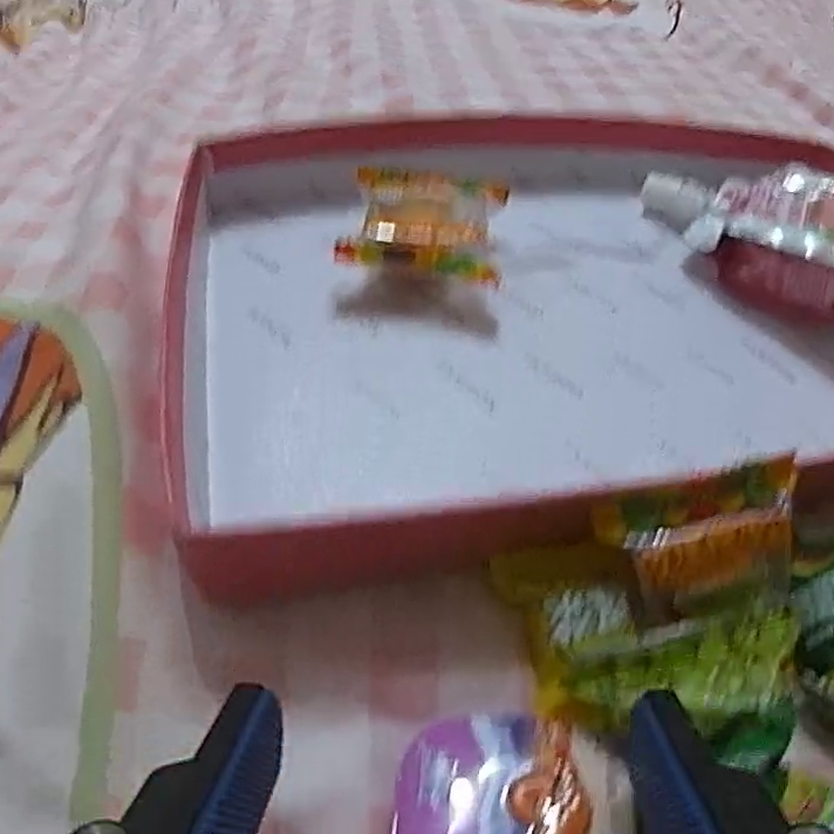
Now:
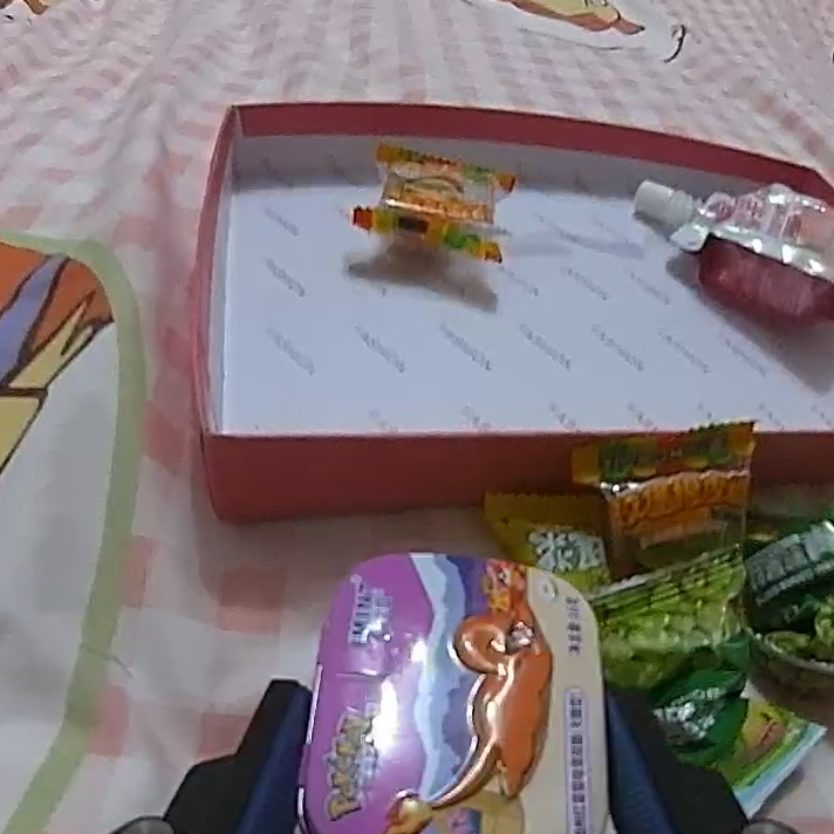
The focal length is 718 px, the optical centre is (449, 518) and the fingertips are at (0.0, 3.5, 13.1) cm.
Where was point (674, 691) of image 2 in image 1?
[717, 750]
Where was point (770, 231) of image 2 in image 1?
[789, 220]
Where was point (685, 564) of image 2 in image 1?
[730, 614]
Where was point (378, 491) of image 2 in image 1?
[380, 568]
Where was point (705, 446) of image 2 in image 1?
[740, 485]
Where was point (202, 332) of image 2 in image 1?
[173, 404]
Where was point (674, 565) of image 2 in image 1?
[716, 615]
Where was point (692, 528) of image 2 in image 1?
[731, 577]
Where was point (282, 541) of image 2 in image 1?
[278, 626]
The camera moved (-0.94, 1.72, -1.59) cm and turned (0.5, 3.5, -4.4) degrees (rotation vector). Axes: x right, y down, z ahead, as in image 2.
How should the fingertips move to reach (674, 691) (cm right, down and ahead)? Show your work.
Match in image 1: (717, 750)
Lens distortion: too large to triangulate
Depth by eye ≈ 14.6 cm
Right of the camera ≈ 4.8 cm
Down from the camera ≈ 3.7 cm
Offset = (right, down, depth) - fingertips = (4.8, 3.7, 14.6) - (0.0, 3.5, 13.1) = (4.8, 0.2, 1.5) cm
Between the fingers? maybe
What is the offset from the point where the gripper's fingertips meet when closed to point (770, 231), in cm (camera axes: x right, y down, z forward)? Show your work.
Match in image 1: (789, 220)
Lens distortion: too large to triangulate
Depth by eye ≈ 24.5 cm
Right of the camera ≈ 12.5 cm
Down from the camera ≈ -11.2 cm
Offset = (right, down, depth) - fingertips = (12.5, -11.2, 24.5) - (0.0, 3.5, 13.1) = (12.5, -14.7, 11.4) cm
Between the fingers? no
